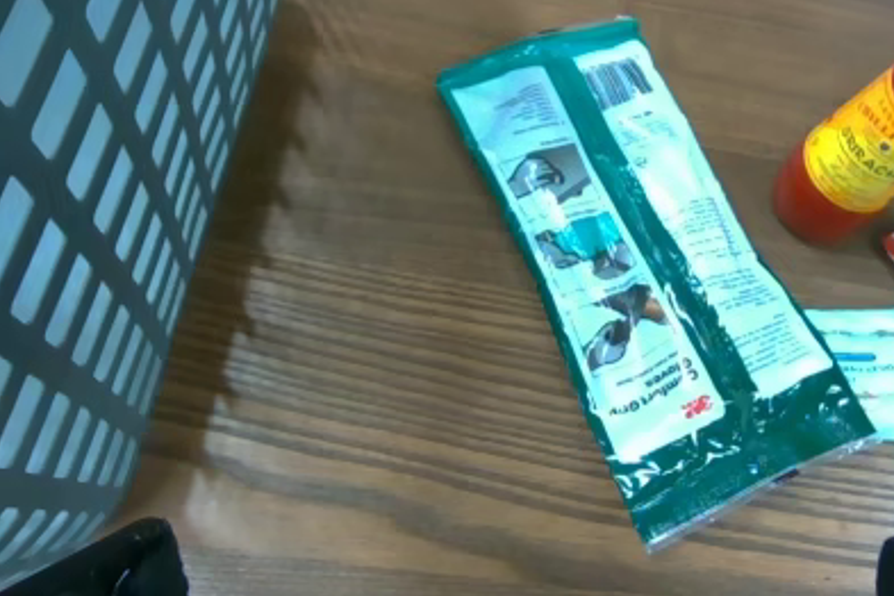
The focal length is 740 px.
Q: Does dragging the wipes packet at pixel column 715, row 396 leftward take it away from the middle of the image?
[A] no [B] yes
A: [A] no
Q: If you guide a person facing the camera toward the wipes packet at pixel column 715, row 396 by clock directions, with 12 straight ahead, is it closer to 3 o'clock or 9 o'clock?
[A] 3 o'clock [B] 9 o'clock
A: [B] 9 o'clock
